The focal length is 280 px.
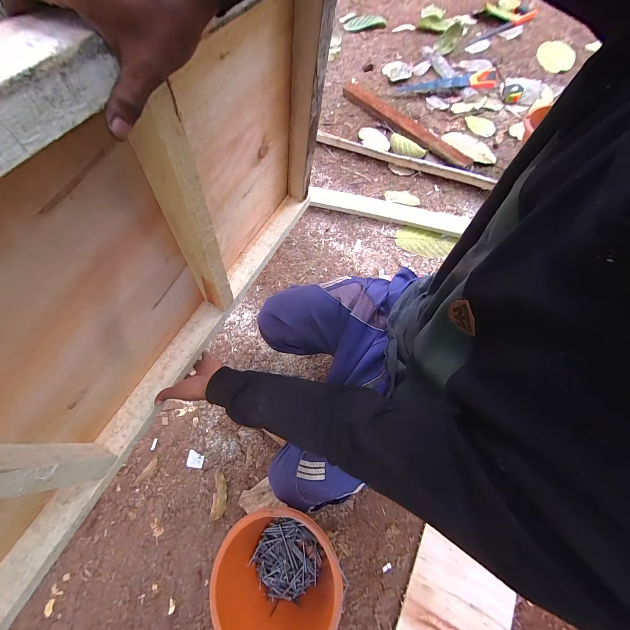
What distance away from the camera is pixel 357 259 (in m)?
1.005

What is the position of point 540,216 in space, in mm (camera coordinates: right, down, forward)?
(157, -69, 195)

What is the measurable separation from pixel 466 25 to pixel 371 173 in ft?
4.026

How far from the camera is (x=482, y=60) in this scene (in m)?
1.435

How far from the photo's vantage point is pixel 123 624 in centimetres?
66.4

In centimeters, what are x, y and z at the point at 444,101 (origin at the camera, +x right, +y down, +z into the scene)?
(60.5, -100.2, 131.9)

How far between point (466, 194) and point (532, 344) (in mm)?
1073

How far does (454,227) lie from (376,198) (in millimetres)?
315

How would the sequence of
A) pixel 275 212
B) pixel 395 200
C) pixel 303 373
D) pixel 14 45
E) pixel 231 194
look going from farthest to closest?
1. pixel 395 200
2. pixel 303 373
3. pixel 275 212
4. pixel 231 194
5. pixel 14 45

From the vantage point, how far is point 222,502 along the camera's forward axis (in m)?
0.744

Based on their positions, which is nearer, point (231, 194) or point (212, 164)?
point (212, 164)

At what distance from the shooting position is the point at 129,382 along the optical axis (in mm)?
527

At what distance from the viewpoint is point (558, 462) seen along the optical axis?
0.168 metres

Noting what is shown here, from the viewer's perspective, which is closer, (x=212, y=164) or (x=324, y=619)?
(x=212, y=164)

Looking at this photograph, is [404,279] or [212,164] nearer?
[212,164]

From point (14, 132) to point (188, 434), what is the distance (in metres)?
0.806

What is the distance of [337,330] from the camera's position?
629 mm

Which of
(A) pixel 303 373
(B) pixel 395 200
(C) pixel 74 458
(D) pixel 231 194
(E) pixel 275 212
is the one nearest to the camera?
(C) pixel 74 458

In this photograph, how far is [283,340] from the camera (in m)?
0.692

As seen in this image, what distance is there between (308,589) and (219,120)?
3.118 feet

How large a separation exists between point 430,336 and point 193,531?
2.654 ft

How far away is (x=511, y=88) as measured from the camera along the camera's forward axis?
4.289 ft

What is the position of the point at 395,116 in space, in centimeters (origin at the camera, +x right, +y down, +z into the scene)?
(36.3, -89.6, 126.8)
